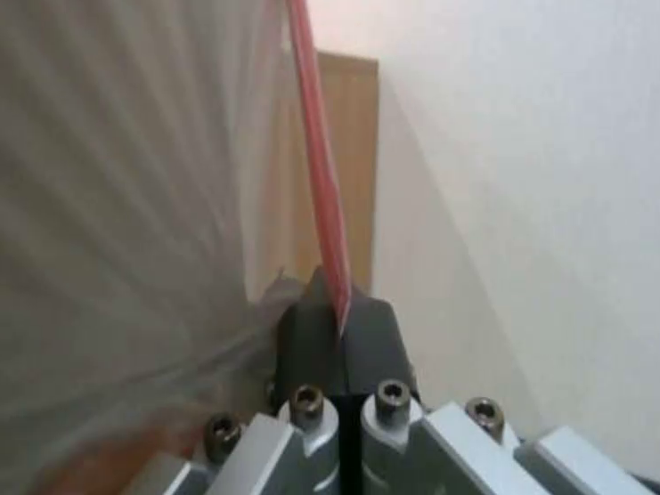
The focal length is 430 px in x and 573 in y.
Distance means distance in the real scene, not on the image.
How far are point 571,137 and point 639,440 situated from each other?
1.039 ft

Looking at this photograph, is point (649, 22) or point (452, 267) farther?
point (452, 267)

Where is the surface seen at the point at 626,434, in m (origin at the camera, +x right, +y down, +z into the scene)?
(0.393, 0.187, 0.600)

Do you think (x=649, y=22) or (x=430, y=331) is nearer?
(x=649, y=22)

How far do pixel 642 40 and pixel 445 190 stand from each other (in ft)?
0.81

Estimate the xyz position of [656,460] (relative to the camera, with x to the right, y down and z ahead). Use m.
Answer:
(0.428, 0.210, 0.595)

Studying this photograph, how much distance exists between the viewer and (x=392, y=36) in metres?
0.59

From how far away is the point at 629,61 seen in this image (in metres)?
0.52

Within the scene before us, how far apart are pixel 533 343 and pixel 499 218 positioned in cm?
14.0

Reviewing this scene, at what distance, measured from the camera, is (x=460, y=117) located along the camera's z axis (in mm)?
587

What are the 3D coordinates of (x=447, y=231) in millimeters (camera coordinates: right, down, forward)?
(164, -17, 625)

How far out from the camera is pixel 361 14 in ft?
1.97

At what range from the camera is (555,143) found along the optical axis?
21.93 inches

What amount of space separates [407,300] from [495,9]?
0.32 metres

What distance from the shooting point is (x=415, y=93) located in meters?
0.60

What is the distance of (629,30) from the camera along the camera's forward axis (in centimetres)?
50.9

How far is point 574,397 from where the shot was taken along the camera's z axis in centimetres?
61.4

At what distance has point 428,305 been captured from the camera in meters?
0.66

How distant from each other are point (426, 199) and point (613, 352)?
0.918 feet

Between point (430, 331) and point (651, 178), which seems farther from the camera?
point (430, 331)

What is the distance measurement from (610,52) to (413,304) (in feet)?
1.11
